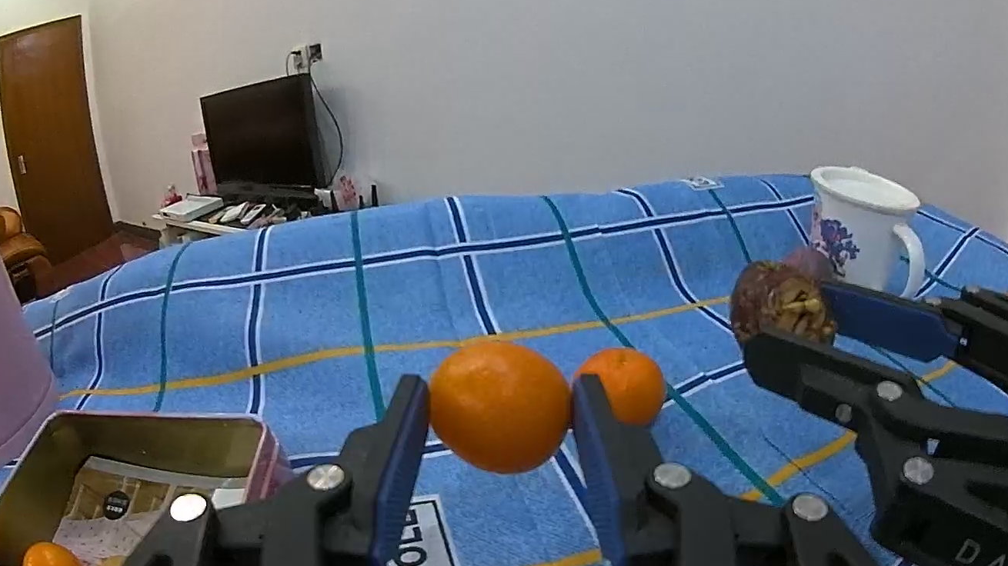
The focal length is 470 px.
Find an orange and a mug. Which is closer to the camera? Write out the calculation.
Orange: at (498, 400), depth ≈ 11.2 cm
Mug: at (861, 212), depth ≈ 26.0 cm
Depths: 11.2 < 26.0
Closer: orange
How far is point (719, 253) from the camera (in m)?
0.35
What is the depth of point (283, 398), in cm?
24.6
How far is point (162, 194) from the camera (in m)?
2.53
